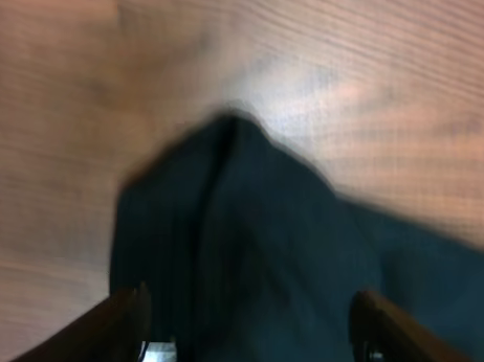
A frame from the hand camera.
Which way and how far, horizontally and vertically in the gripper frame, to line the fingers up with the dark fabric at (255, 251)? right: 0.002 m, down: 0.034 m
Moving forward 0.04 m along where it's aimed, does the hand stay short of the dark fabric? yes
